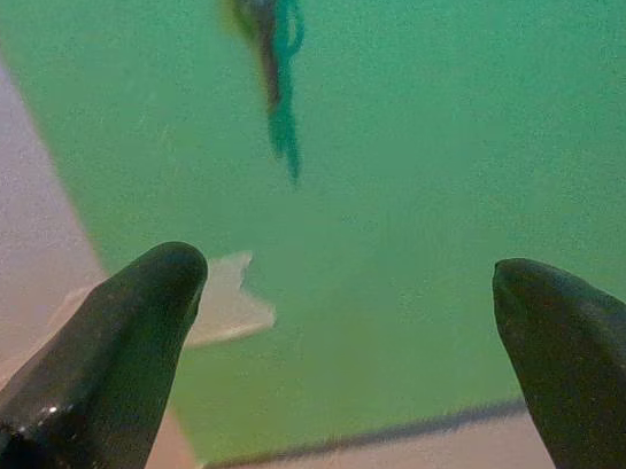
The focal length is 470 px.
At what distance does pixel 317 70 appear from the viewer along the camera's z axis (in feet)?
0.581

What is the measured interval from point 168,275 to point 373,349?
0.186 metres

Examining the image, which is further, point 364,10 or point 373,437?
point 373,437

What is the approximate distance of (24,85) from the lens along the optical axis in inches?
6.60

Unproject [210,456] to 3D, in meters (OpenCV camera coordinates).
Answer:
(-0.062, 0.136, 0.285)

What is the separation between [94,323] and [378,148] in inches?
5.90

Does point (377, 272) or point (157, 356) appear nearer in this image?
point (157, 356)

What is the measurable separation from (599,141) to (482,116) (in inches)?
2.33

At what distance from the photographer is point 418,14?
0.172 metres

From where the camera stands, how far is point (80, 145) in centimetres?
18.0

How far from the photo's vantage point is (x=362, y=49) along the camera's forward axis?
176mm

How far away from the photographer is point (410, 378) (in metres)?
0.268

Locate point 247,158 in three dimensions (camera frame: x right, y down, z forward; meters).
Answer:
(-0.027, -0.031, 0.191)

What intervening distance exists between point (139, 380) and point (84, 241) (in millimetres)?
152

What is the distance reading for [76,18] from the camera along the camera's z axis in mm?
159

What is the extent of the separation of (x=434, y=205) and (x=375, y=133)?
4.6 centimetres

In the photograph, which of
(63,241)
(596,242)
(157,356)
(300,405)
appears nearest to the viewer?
(157,356)

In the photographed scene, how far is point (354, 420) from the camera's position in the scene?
28.2 centimetres

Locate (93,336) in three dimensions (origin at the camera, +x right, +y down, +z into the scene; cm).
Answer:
(-3.1, 1.4, 6.5)

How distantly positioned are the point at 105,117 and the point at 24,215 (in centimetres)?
5.7

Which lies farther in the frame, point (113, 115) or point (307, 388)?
point (307, 388)

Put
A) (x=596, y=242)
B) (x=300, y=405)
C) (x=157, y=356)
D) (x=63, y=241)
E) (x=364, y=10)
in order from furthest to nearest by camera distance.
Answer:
(x=300, y=405), (x=596, y=242), (x=63, y=241), (x=364, y=10), (x=157, y=356)

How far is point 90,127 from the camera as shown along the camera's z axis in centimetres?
17.7
